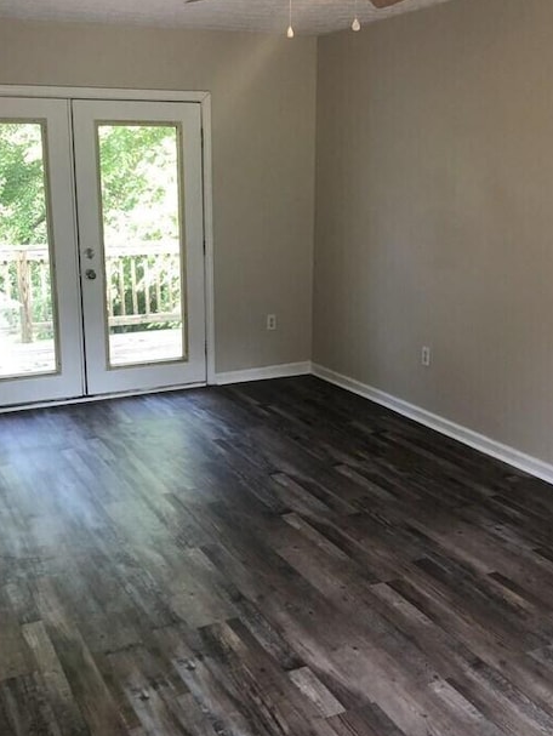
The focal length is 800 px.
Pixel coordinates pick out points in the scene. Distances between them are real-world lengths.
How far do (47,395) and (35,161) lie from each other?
1538 millimetres

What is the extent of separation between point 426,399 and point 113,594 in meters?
2.61

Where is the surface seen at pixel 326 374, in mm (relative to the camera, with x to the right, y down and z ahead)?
(383, 46, 6073)

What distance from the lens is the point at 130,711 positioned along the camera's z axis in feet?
7.85

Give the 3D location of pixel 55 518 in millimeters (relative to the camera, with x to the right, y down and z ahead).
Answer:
(-1034, 703, 3713)

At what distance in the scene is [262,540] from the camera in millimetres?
3490

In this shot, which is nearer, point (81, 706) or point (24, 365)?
point (81, 706)

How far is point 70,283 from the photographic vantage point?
529 centimetres

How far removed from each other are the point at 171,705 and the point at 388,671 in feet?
2.32

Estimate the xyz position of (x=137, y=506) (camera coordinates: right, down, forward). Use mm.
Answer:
(-672, 669, 3845)

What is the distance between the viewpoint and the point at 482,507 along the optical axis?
3.82 metres

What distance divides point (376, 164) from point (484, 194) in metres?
1.08

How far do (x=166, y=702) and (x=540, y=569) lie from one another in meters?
1.63

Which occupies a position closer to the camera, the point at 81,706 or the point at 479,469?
the point at 81,706

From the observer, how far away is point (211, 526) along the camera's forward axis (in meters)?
3.62

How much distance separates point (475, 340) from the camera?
4.55 m

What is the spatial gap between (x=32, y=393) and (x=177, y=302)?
1.18m

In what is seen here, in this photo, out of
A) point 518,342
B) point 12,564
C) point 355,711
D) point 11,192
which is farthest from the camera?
point 11,192

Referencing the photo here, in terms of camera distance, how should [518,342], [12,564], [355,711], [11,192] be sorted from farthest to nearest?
[11,192] → [518,342] → [12,564] → [355,711]

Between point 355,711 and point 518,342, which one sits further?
point 518,342

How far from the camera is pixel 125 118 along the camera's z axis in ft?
17.1

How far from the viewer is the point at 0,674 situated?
2.56 m

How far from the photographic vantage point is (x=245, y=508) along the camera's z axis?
3814 mm
